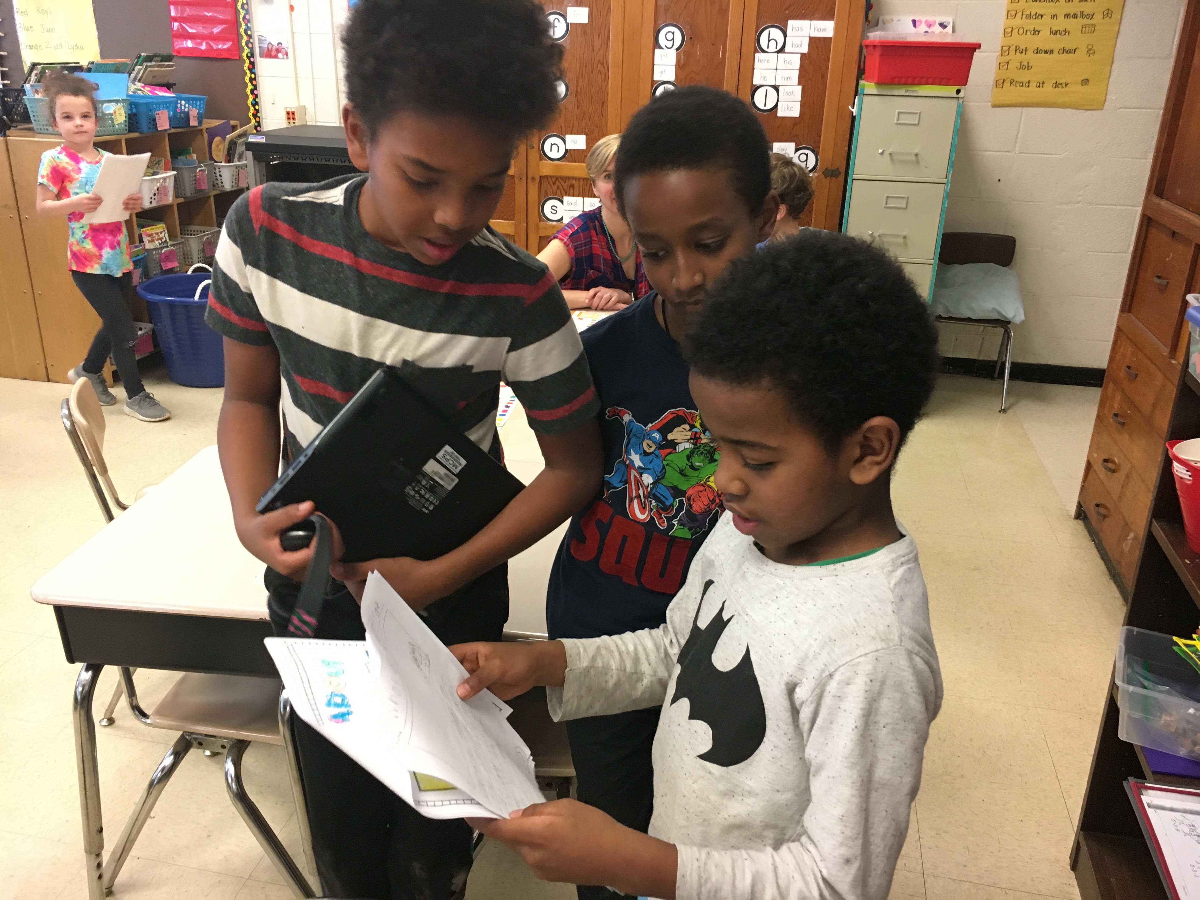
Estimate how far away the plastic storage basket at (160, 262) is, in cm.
427.7
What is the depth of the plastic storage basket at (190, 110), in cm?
434.4
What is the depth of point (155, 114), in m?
4.051
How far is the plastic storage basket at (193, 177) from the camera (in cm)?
442.2
